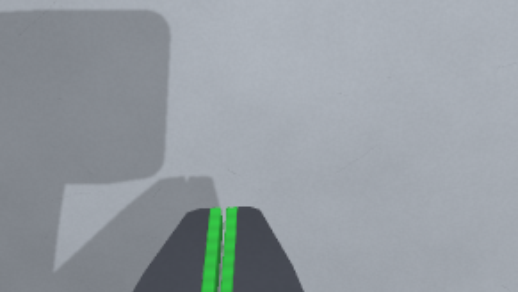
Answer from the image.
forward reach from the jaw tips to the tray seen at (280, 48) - 39 mm
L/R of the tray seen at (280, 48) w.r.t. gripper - Right
